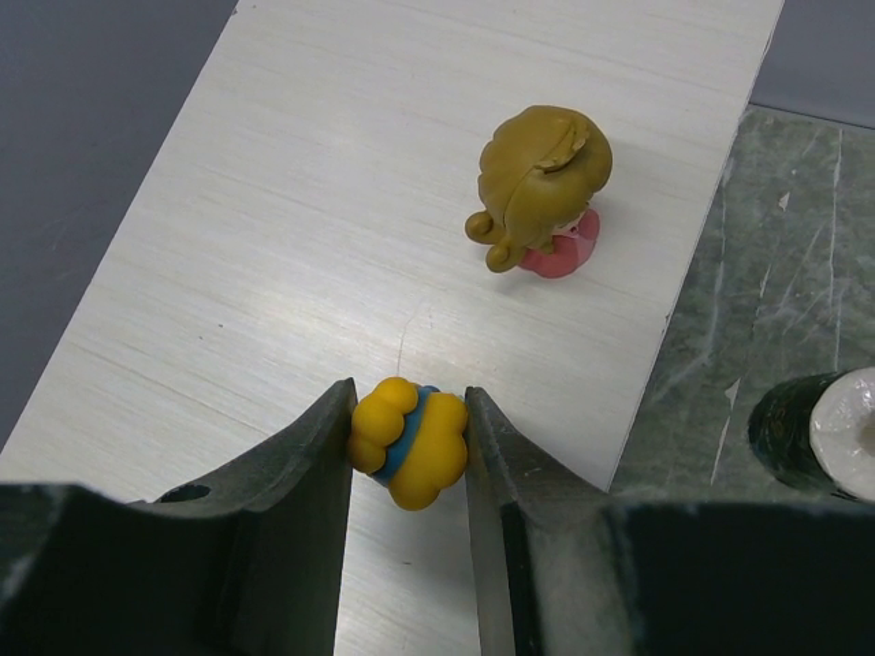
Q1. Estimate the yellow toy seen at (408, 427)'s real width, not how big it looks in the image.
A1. 0.029 m.

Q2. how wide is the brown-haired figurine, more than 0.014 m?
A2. Yes.

